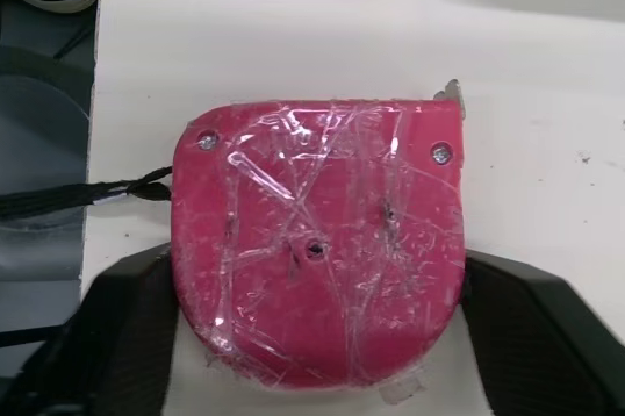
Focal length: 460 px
1. For my lab report, what is the width of the red tape measure?
5.5 cm
2. Camera distance of the red tape measure?
8.4 cm
